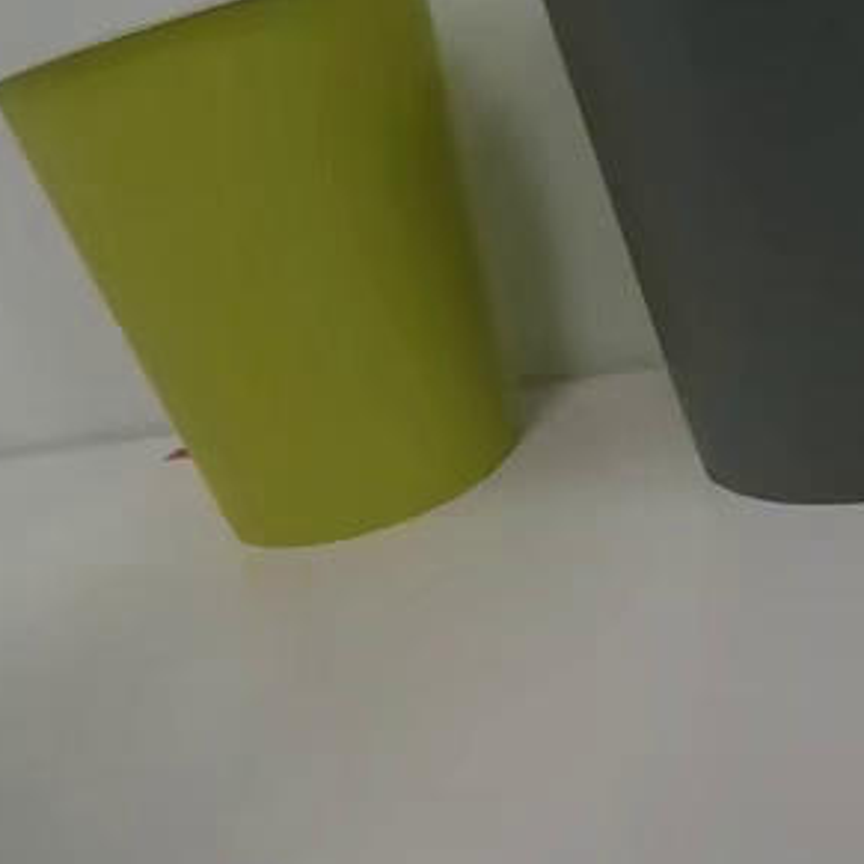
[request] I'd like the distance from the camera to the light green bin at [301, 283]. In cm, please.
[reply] 48.7
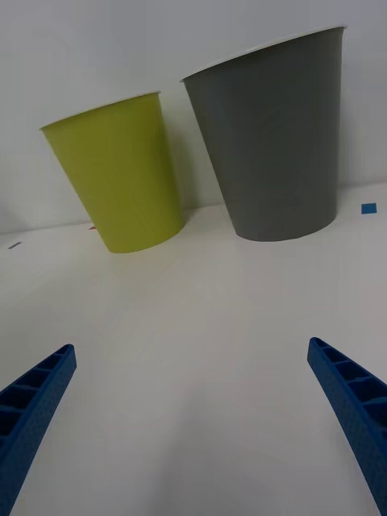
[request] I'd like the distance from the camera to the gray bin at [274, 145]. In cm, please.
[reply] 37.4
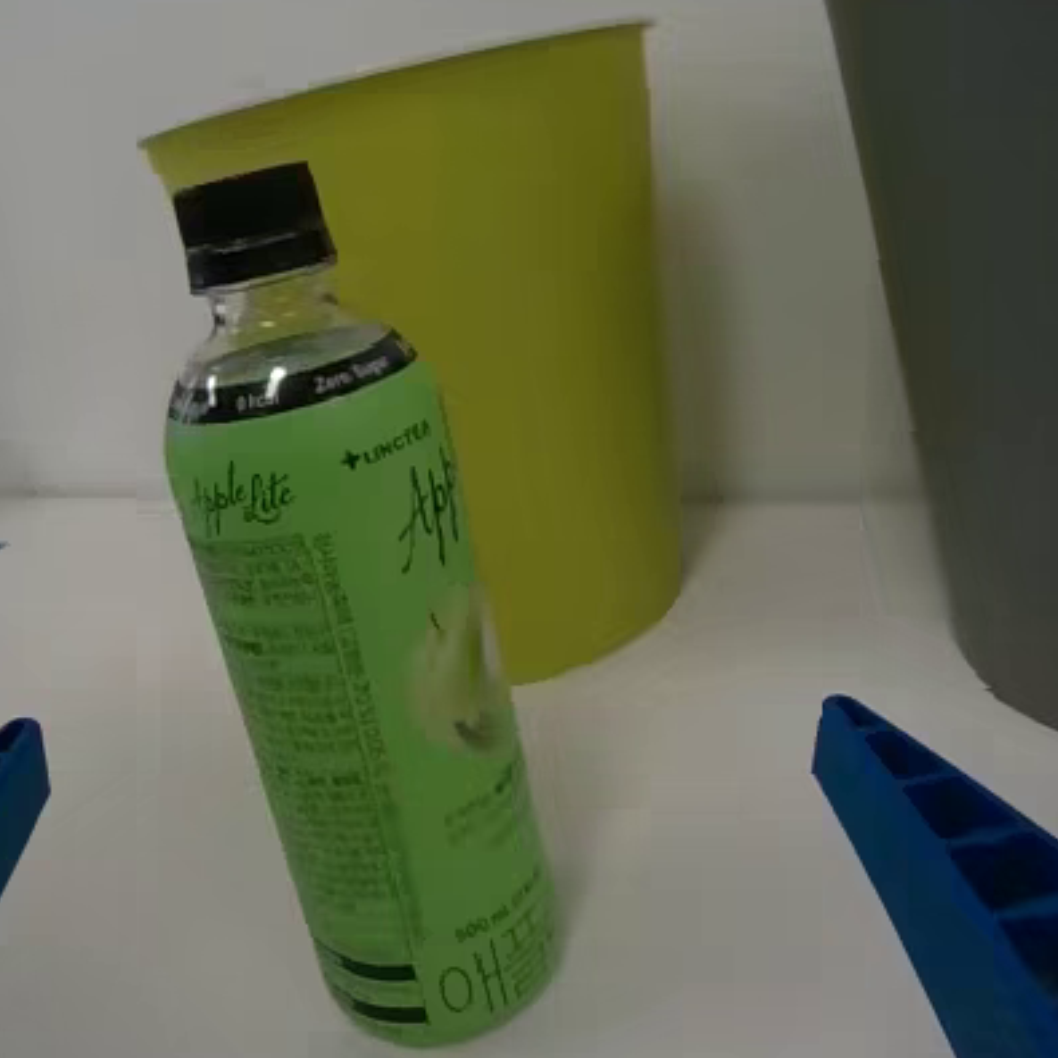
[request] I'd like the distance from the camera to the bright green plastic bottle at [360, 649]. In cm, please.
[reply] 21.9
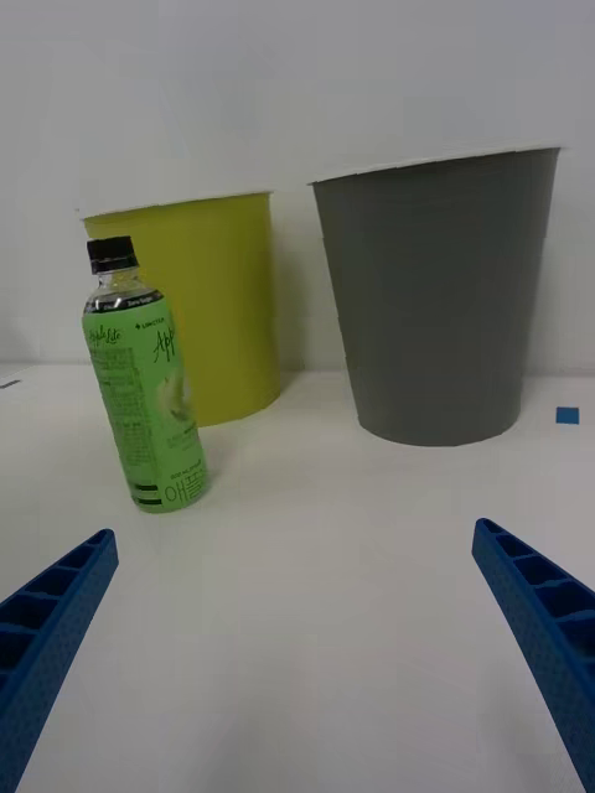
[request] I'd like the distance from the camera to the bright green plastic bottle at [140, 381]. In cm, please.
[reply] 33.9
